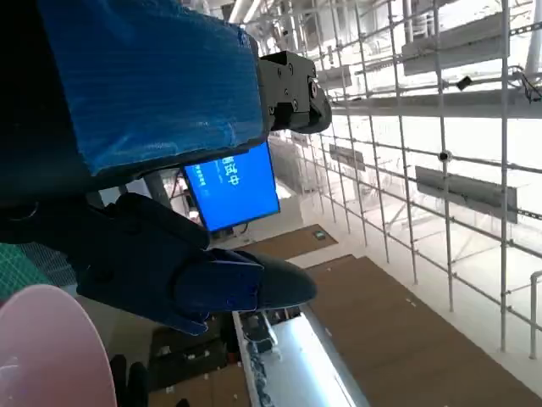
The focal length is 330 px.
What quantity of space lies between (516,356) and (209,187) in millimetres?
2397

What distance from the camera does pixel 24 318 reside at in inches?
10.81

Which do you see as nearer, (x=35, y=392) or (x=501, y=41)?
(x=35, y=392)

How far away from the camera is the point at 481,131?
2515 millimetres

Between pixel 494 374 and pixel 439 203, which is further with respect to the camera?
pixel 439 203

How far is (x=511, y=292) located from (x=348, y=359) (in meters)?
1.39

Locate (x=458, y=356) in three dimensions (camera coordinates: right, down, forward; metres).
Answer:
(1.282, 1.025, 2.235)

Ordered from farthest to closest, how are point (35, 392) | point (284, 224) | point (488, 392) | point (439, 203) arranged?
point (284, 224) > point (439, 203) > point (488, 392) > point (35, 392)

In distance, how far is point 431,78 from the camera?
2.75 m

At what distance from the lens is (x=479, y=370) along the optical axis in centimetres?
211.9

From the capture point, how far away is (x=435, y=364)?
2201 millimetres

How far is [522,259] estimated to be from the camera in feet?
8.25

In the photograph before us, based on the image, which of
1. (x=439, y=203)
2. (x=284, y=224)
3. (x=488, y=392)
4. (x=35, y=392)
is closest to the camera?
(x=35, y=392)

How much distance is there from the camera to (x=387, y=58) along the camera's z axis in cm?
321.0

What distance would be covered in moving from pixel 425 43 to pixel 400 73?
1.346 feet

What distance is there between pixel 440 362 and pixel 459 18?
2.42 m

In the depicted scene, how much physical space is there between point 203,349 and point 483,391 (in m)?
1.92

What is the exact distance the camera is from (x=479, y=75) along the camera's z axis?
2.32 metres

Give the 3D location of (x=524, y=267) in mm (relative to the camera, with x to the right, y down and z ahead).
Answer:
(1933, 469, 2495)

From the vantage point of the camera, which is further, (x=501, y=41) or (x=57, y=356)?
(x=501, y=41)

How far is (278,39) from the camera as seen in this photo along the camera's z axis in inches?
177.77

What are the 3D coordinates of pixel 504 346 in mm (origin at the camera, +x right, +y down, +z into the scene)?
(1661, 996, 2329)

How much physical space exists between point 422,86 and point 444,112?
0.33 meters
